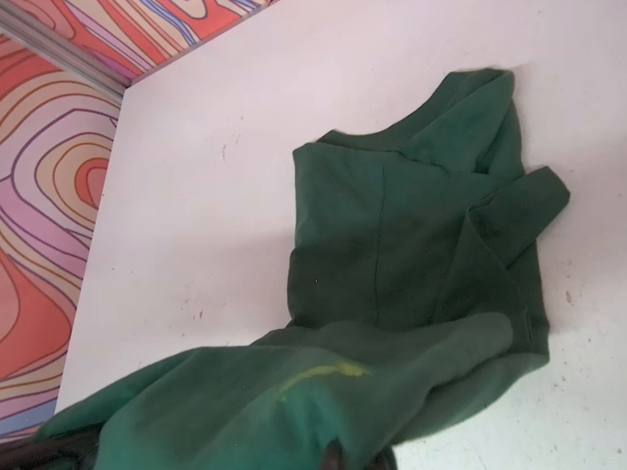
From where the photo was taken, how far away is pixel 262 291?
413 millimetres

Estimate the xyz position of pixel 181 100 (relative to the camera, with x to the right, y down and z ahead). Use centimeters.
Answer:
(-20.7, -20.0, 62.9)

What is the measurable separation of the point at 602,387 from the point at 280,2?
0.56 metres

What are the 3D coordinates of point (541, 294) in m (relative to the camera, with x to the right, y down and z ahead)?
(0.161, 0.040, 0.249)

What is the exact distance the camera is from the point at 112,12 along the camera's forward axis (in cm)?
65.4

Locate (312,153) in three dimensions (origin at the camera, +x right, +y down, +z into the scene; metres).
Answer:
(0.000, -0.083, 0.412)

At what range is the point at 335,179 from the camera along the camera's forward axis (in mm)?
386

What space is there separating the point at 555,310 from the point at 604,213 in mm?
71

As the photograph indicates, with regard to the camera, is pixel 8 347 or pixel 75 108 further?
pixel 75 108

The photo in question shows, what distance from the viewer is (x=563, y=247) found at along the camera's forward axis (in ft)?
0.82

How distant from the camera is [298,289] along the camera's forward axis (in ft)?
1.20

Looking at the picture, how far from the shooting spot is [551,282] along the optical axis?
0.25 meters

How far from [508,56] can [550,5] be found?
0.05m

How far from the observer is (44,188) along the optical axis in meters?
0.69

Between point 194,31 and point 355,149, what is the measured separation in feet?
1.46

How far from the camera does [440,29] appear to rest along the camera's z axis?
0.37 m

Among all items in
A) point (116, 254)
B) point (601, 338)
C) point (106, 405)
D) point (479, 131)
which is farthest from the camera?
point (116, 254)

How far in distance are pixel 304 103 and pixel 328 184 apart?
122mm

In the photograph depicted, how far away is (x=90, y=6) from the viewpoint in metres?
0.65

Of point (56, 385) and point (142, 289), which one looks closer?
point (142, 289)

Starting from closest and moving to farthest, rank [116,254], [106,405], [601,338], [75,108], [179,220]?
[106,405]
[601,338]
[179,220]
[116,254]
[75,108]

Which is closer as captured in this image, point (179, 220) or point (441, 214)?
point (441, 214)

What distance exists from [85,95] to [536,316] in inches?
32.76
